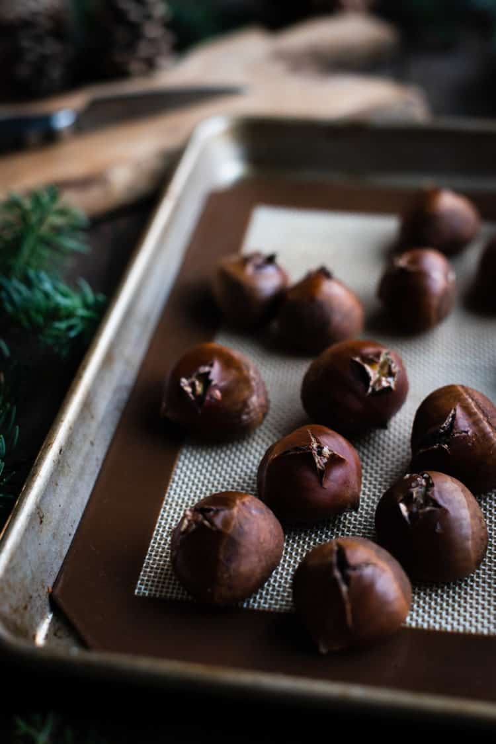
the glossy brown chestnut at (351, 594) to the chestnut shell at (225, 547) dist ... 3.6 cm
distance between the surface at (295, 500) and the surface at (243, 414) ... 4.6 cm
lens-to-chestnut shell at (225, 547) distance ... 32.8 cm
